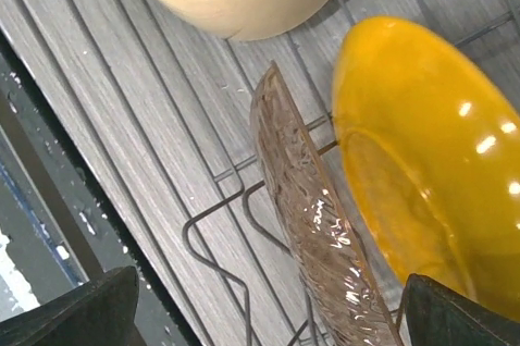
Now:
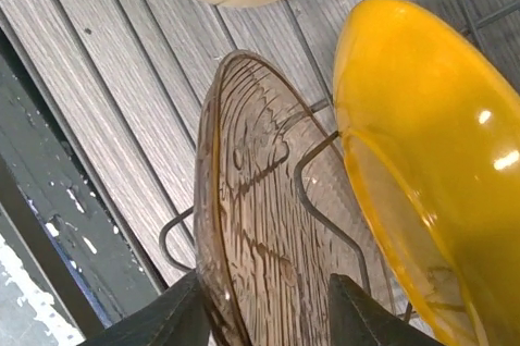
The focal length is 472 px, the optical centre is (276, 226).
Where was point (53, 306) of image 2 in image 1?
hidden
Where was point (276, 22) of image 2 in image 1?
[278, 55]
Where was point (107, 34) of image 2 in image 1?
[125, 69]
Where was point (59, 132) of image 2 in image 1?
[76, 158]
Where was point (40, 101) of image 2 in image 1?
[59, 131]
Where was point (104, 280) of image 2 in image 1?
hidden
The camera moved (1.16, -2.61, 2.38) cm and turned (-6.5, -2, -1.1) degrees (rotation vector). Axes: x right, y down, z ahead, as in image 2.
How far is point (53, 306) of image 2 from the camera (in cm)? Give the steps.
In image 1: hidden, so can't triangulate
Estimated depth ≈ 36.6 cm
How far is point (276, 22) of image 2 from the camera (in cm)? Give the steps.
In image 1: (278, 55)
Lens distortion: small
With the camera's turn undone = (278, 55) rotated by (6.5, 2, 1.1) degrees = (299, -8)
Disparity in y = -8 - 22 = -30 px
Pixels from centre = -8 - 226 = -234 px
Depth = (focal length * move down - pixels from centre * move ahead) / disparity = (472 * (-2.61) - (-234) * 2.38) / (-30) = (-1231.92 - (-556.92)) / (-30) = -675 / (-30) = 22.5 cm
